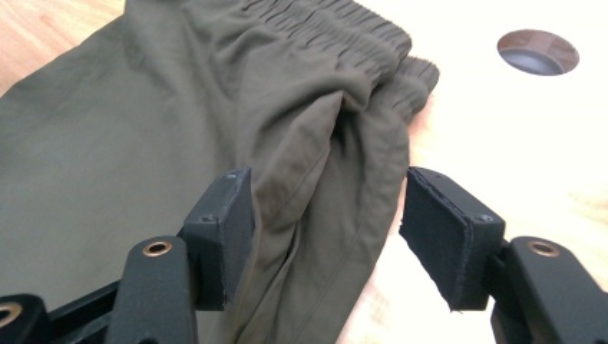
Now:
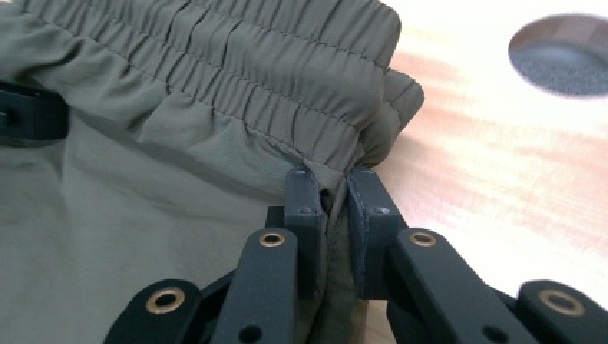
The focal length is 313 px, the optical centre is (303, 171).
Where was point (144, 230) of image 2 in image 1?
[246, 106]
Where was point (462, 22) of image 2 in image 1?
[468, 27]
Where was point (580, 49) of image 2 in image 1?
[541, 57]
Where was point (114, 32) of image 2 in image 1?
out of view
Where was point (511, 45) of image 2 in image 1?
[498, 45]
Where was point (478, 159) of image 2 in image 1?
[471, 104]
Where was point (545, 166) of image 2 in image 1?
[512, 112]
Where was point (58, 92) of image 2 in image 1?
[193, 9]
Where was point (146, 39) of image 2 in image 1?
out of view
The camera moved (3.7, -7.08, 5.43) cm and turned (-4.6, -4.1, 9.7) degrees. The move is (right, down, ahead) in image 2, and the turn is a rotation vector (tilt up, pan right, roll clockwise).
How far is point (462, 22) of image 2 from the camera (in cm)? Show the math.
Match in image 1: (468, 27)
Lens distortion: small
With the camera's turn undone = (468, 27) rotated by (4.6, 4.1, -9.7) degrees = (475, -42)
Disparity in y = -42 - 22 = -64 px
Pixels from centre = -42 - 171 = -213 px
Depth = (focal length * move down - pixels from centre * move ahead) / disparity = (313 * (-7.08) - (-213) * 5.43) / (-64) = (-2216.04 - (-1156.59)) / (-64) = -1059.45 / (-64) = 16.6 cm
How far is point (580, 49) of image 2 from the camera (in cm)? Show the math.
Match in image 1: (541, 57)
Lens distortion: small
With the camera's turn undone = (541, 57) rotated by (4.6, 4.1, -9.7) degrees = (561, -25)
Disparity in y = -25 - 49 = -74 px
Pixels from centre = -25 - 171 = -196 px
Depth = (focal length * move down - pixels from centre * move ahead) / disparity = (313 * (-7.08) - (-196) * 5.43) / (-74) = (-2216.04 - (-1064.28)) / (-74) = -1151.76 / (-74) = 15.6 cm
